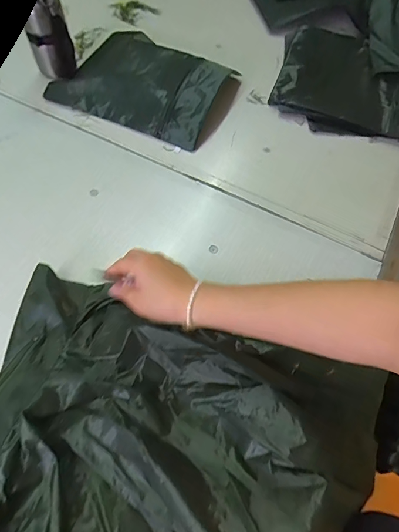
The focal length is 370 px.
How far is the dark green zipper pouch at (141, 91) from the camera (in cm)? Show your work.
Edges: (48, 82), (198, 137)
Real span ≈ 30.8 cm
Apparent span = √((198 − 48)² + (137 − 82)²) = 160 px
Distance from the camera = focal length × real span / apparent span = 370 × 30.8 / 160 = 71.2 cm
